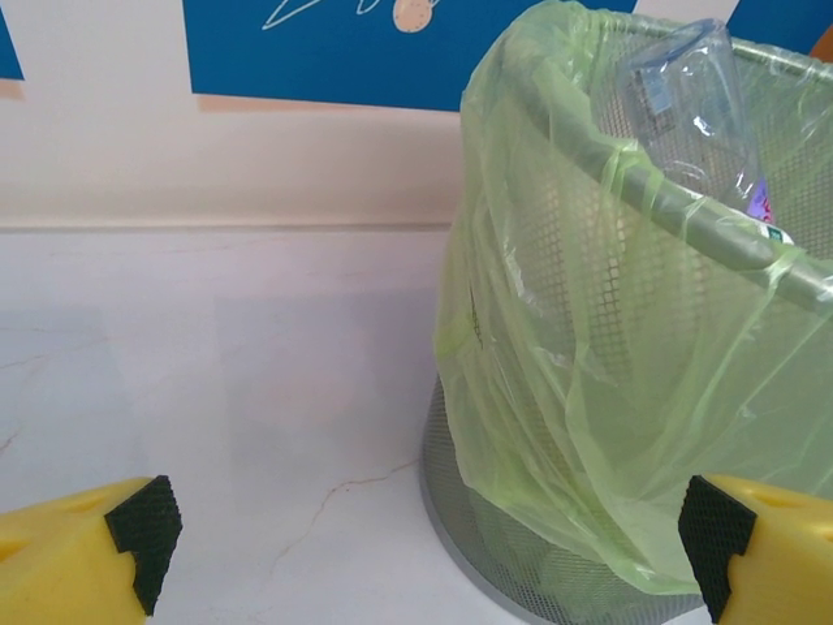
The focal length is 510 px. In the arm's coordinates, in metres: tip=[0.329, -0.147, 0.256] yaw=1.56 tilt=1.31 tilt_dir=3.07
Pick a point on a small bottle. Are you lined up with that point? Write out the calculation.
Small bottle: at (678, 87)
Spot straight below the gripper: below the image
Error right in the image ≈ 0.145 m
Error up in the image ≈ 0.253 m
Image right, in the arm's axes = (cos(yaw), sin(yaw)) = (cos(1.56), sin(1.56)) = (0.011, 1.000)
Image up, in the arm's axes = (-sin(yaw), cos(yaw)) = (-1.000, 0.011)
Move = error right × image right + error up × image up = 0.145 × (0.011, 1.000) + 0.253 × (-1.000, 0.011) = (-0.251, 0.148) m
Goal = tip + move = (0.329, -0.147) + (-0.251, 0.148) = (0.078, 0.001) m
Distance to move = √((-0.251)² + 0.148²) = 0.291 m
Lined up (within 0.02 m)? 0.291 ≥ 0.02, so no
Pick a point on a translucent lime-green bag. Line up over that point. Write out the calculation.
Translucent lime-green bag: at (631, 345)
Spot straight below the gripper: below the image
Error right in the image ≈ 0.062 m
Error up in the image ≈ 0.058 m
Image right, in the arm's axes = (cos(yaw), sin(yaw)) = (cos(1.56), sin(1.56)) = (0.011, 1.000)
Image up, in the arm's axes = (-sin(yaw), cos(yaw)) = (-1.000, 0.011)
Move = error right × image right + error up × image up = 0.062 × (0.011, 1.000) + 0.058 × (-1.000, 0.011) = (-0.057, 0.063) m
Goal = tip + move = (0.329, -0.147) + (-0.057, 0.063) = (0.272, -0.084) m
Distance to move = √((-0.057)² + 0.063²) = 0.085 m
Lined up before moving (within 0.02 m)? 0.085 ≥ 0.02, so no
